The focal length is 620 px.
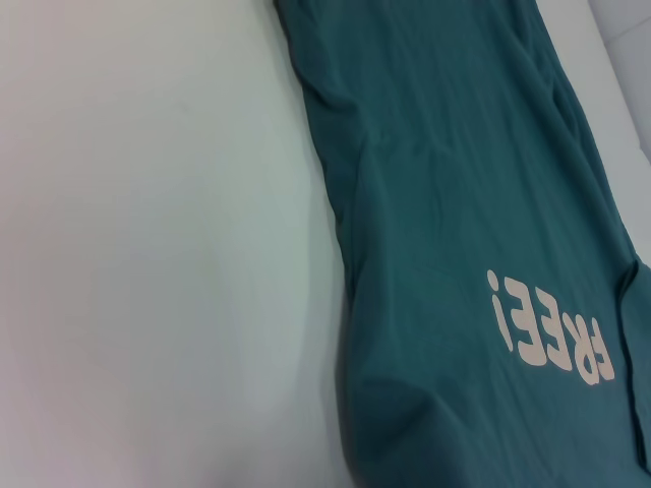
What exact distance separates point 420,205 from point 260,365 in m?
0.149

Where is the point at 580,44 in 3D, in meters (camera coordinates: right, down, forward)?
(0.341, -0.266, 0.815)

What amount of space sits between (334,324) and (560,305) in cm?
23.3

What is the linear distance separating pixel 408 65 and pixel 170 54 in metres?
0.189

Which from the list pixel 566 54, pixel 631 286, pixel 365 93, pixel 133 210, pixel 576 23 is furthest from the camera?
pixel 576 23

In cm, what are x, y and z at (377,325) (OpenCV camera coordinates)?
(2.4, 3.2, 25.2)

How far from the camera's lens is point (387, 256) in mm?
275

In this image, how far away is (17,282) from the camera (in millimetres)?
163

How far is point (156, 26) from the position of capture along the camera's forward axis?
238 millimetres

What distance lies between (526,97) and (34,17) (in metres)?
0.431

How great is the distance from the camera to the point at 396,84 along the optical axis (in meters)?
0.363

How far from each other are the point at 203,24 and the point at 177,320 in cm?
13.2

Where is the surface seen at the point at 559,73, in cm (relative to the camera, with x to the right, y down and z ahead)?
(22.5, -16.4, 58.5)

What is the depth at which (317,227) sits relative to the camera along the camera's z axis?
0.266 meters

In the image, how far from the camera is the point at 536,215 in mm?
446

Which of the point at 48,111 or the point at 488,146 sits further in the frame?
the point at 488,146

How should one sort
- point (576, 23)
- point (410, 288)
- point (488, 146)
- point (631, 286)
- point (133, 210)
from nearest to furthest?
1. point (133, 210)
2. point (410, 288)
3. point (488, 146)
4. point (631, 286)
5. point (576, 23)

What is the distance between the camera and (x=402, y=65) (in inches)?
14.86

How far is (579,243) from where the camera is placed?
49.2 centimetres

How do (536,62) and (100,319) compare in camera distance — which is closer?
(100,319)

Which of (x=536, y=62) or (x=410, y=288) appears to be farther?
(x=536, y=62)

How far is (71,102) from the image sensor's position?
197mm

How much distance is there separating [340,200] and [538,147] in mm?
295
